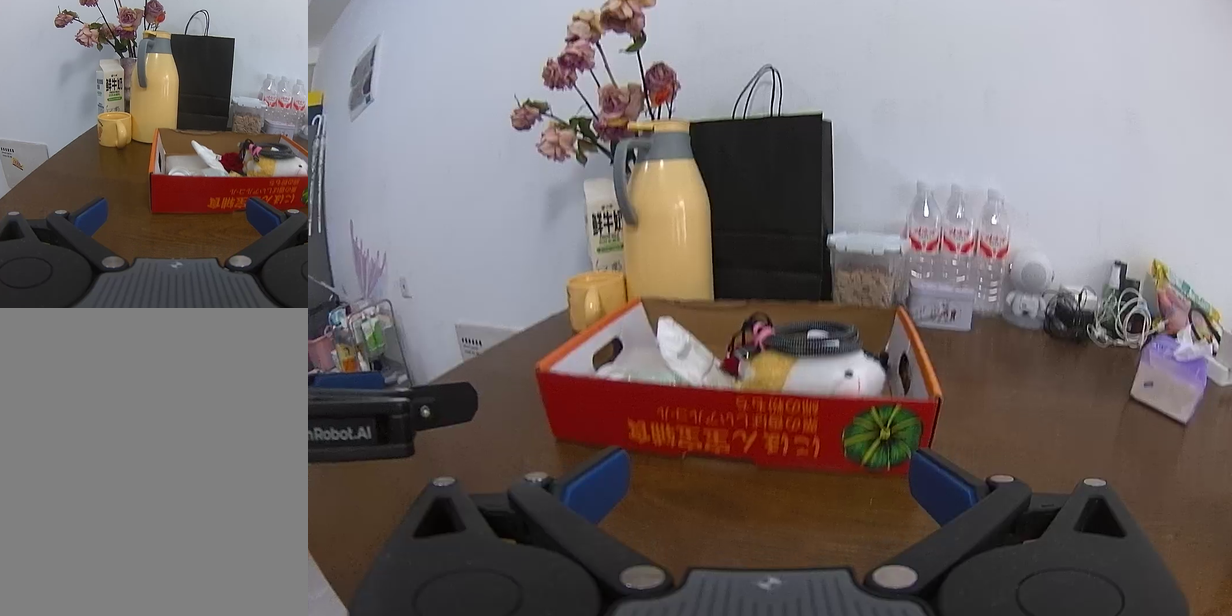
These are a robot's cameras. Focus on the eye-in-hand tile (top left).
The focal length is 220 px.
> How broad is the yellow mug at [115, 128]?
To grasp the yellow mug at [115, 128], the gripper must open about 95 mm.
> Is the yellow mug at [115, 128] or the seed jar at [247, 115] the nearer one?
Of the yellow mug at [115, 128] and the seed jar at [247, 115], nearest the camera position is the yellow mug.
> Measure the yellow thermos jug at [154, 90] to the milk carton at [109, 90], straight line.
Between the yellow thermos jug at [154, 90] and the milk carton at [109, 90], the distance is 174 mm.
